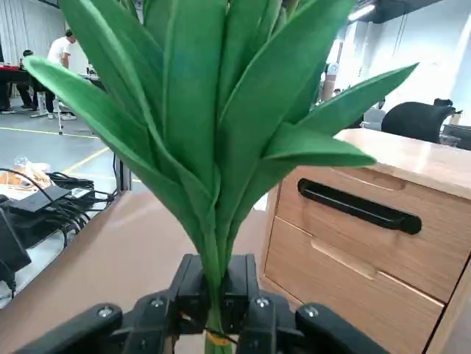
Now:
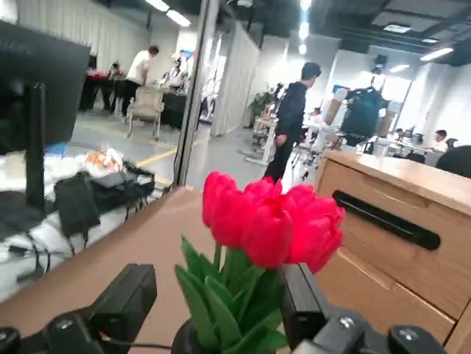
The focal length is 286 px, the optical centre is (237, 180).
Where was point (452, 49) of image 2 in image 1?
[374, 6]
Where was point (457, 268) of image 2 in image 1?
[441, 251]
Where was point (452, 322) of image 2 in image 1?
[442, 306]
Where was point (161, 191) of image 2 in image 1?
[104, 201]
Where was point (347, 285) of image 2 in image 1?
[327, 278]
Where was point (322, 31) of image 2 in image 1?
out of view
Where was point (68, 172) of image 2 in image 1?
out of view
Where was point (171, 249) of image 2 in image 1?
[125, 273]
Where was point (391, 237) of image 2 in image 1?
[368, 224]
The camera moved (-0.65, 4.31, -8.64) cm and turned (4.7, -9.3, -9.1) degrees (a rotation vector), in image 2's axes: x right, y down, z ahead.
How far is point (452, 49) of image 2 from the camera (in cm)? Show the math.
In image 1: (374, 6)
Lens distortion: small
Without the rotation = (374, 6) rotated by (-4.7, 9.3, 9.1) degrees = (455, 49)
Shift in x = 455 − 452 = 3 px, too small to triangulate
Depth ≈ 587.9 cm
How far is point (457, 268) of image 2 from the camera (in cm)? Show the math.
In image 1: (441, 251)
Lens distortion: small
Without the rotation = (441, 251) rotated by (-4.7, 9.3, 9.1) degrees = (510, 330)
Shift in y = 330 − 268 = 62 px
Pixels from centre = 330 − 180 = 150 px
Depth = (focal length × move down − pixels from centre × move ahead) ÷ shift = (286 × 4.31 − 150 × (-8.64)) ÷ 62 = (1232.66 − (-1296)) ÷ 62 = 2528.66 ÷ 62 = 40.8 cm
